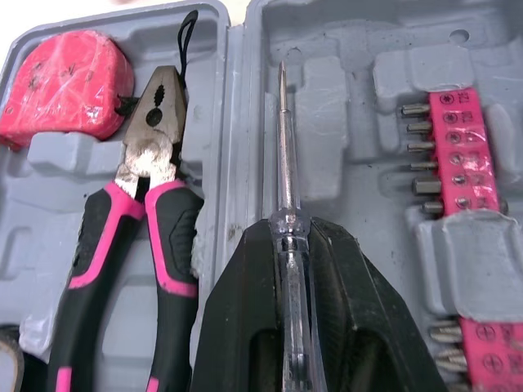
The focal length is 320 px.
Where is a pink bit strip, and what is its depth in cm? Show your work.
Position in the image: (461, 139)
Edge pixels: (435, 156), (489, 148)
Apparent size = √((489 − 435)² + (156 − 148)²) = 55 px
Actual size ≈ 1.7 cm
Depth = focal length × actual size / apparent size = 320 × 1.7 / 55 = 9.9 cm
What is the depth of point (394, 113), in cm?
11.8
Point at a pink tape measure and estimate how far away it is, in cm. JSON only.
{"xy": [65, 86], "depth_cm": 14.8}
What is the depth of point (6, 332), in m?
0.122
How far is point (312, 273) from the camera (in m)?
0.085
